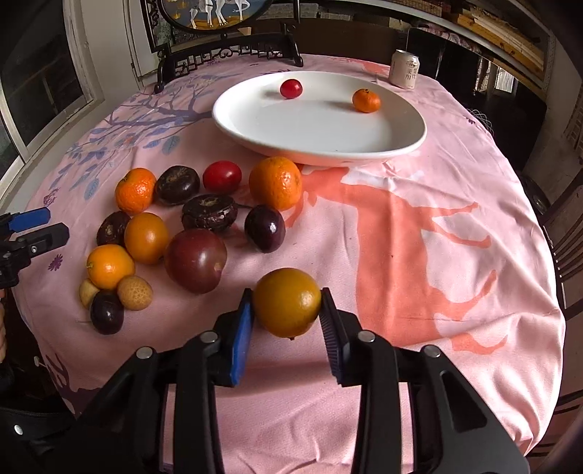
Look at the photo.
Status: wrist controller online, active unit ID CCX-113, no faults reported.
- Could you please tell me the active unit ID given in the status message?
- CCX-113
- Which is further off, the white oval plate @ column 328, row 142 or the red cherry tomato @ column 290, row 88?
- The red cherry tomato is deeper.
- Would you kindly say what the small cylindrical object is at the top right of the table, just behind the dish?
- A drink can
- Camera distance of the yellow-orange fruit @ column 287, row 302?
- The camera is 102 mm from the yellow-orange fruit @ column 287, row 302.
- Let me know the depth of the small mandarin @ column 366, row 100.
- 240 mm.
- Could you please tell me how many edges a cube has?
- Twelve edges
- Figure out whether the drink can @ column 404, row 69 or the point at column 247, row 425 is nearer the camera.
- Should be the point at column 247, row 425.
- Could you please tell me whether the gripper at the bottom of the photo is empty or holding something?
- The gripper is holding a round, orange-coloured fruit between its fingers.
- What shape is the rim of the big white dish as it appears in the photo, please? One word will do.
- Oval
